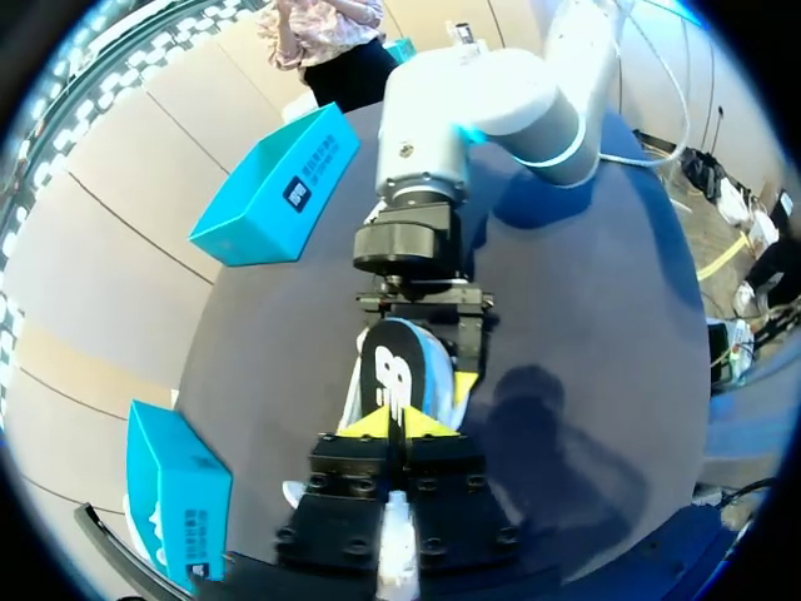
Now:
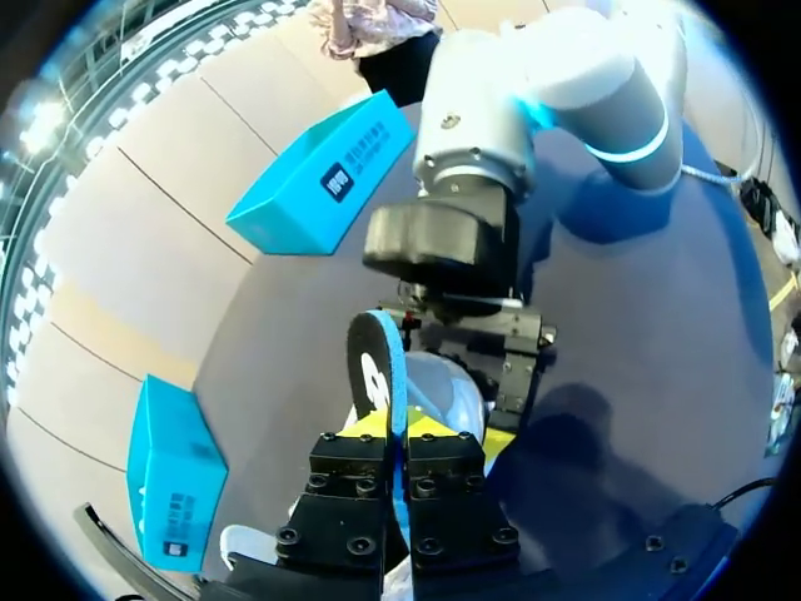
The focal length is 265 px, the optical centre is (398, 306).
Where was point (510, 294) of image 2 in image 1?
[457, 276]
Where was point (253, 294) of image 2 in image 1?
[223, 306]
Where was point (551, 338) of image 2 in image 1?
[491, 302]
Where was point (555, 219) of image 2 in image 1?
[489, 212]
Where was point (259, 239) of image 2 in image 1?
[222, 253]
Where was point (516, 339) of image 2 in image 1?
[465, 306]
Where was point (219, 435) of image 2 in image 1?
[215, 444]
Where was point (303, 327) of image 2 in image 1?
[282, 328]
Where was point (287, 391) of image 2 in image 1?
[277, 386]
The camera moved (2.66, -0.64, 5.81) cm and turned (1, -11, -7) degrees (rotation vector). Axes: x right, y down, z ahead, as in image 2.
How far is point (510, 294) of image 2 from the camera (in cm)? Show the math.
Match in image 1: (457, 276)
Lens distortion: small
Corrected for the turn = (457, 276) rotated by (-1, 11, 7) degrees = (516, 290)
Disparity in x = 516 − 510 = 6 px, too small to triangulate
Depth ≈ 15.6 cm
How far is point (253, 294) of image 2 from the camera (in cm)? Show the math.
Match in image 1: (223, 306)
Lens distortion: too large to triangulate
Depth ≈ 52.1 cm
